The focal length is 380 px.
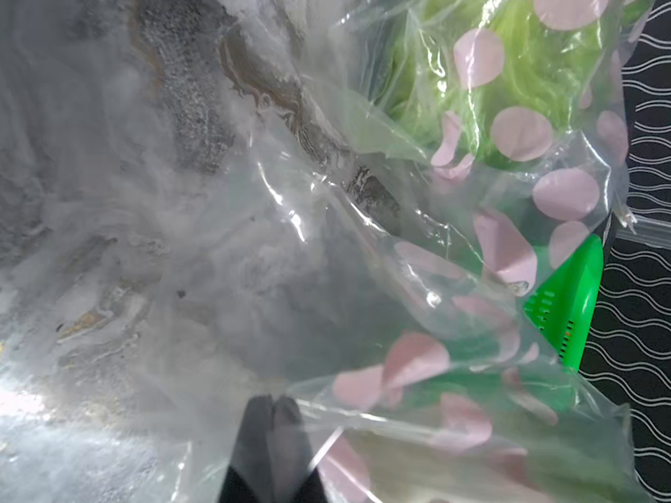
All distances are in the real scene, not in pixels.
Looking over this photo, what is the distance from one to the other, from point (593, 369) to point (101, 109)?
0.964m

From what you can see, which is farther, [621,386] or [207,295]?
[621,386]

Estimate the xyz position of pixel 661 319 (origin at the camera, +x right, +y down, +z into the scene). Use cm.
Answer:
(59.9, 11.1, 84.4)

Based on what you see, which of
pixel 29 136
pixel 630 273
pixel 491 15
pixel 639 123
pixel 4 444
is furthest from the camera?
pixel 630 273

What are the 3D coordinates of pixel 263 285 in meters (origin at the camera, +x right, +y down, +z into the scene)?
(-0.039, 0.016, 0.198)

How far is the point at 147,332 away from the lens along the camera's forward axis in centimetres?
15.2

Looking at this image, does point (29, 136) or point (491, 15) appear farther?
point (491, 15)

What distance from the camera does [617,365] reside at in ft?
2.765

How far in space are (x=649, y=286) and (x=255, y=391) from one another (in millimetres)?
934

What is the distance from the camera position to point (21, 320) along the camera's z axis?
11.3 centimetres

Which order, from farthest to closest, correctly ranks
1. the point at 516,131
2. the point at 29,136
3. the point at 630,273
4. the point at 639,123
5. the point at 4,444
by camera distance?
the point at 630,273, the point at 639,123, the point at 516,131, the point at 4,444, the point at 29,136

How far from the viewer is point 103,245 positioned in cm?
12.7

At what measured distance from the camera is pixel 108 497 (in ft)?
0.526

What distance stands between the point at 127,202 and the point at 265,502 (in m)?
0.105

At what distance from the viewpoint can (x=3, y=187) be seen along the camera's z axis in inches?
3.88

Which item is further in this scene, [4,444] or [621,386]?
[621,386]

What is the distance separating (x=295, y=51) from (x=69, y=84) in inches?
3.98

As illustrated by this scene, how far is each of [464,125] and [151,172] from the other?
0.151 m

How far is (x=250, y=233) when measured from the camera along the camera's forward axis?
18.1 cm

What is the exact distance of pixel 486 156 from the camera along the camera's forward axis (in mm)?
209

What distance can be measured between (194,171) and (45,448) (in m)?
0.110

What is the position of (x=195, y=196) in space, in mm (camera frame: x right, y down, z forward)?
(-59, -22, 152)

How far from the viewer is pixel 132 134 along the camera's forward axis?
12.3 cm
